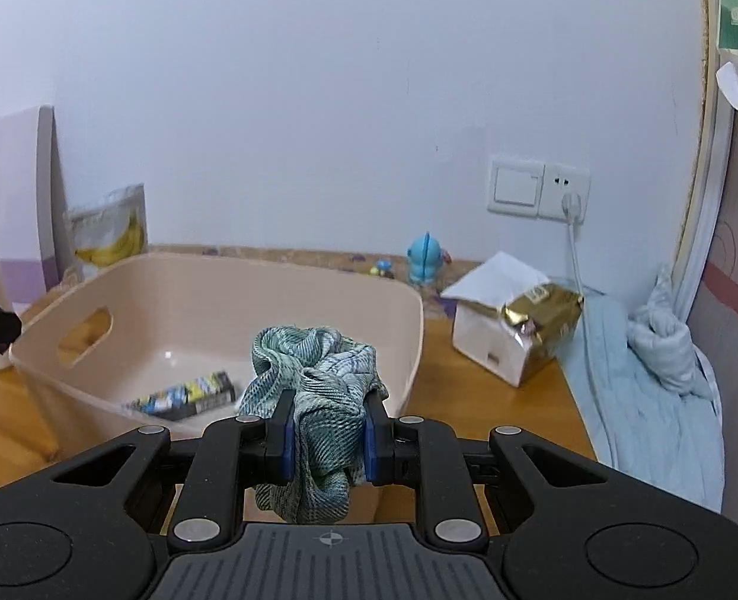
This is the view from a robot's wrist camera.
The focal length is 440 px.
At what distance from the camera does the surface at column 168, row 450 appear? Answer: approx. 0.084 m
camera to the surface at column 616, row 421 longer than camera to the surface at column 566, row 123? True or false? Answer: false
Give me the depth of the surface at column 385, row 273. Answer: approx. 0.635 m
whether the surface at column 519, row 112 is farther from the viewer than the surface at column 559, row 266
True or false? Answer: false
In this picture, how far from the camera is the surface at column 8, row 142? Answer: approx. 0.599 m
